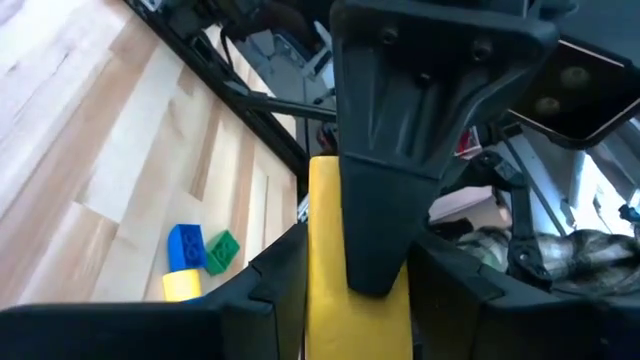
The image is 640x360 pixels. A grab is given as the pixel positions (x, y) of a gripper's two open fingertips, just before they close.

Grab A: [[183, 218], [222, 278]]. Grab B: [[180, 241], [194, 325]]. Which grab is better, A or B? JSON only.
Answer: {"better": "A", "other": "finger_hits_object"}

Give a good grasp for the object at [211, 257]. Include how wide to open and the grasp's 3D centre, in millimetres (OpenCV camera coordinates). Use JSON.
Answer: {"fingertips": [[165, 225], [219, 276]], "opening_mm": 90, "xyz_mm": [-146, 78, 365]}

